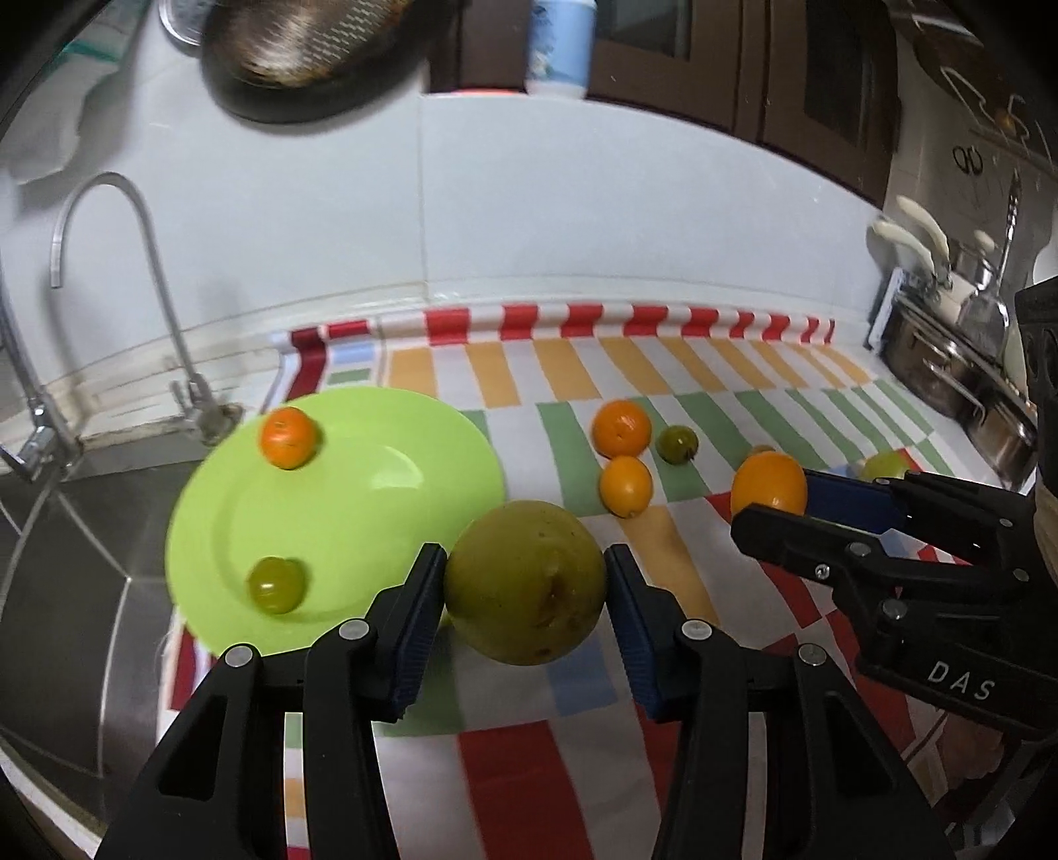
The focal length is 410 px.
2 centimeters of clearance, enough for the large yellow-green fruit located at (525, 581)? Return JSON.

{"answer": false}

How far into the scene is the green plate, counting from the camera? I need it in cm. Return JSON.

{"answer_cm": 23.5}

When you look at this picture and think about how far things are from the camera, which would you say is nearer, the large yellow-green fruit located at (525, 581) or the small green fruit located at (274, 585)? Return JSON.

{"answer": "large yellow-green fruit"}

